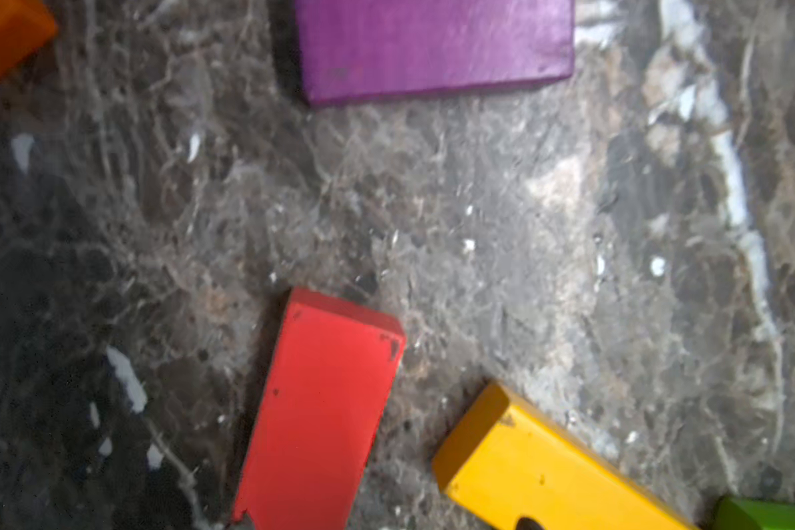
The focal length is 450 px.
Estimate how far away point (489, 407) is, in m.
0.120
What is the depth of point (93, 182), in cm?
10.9
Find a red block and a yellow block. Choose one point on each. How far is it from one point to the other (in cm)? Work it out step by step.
Red block: pixel (337, 356), depth ≈ 10.7 cm
Yellow block: pixel (515, 467), depth ≈ 11.6 cm
Difference in the image plane ≈ 5.3 cm
Depth difference = 11.6 - 10.7 = 0.9 cm
Distance = √(difference in the image plane² + depth difference²) = √(5.3² + 0.9²) = 5.4 cm
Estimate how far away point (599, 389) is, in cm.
13.0
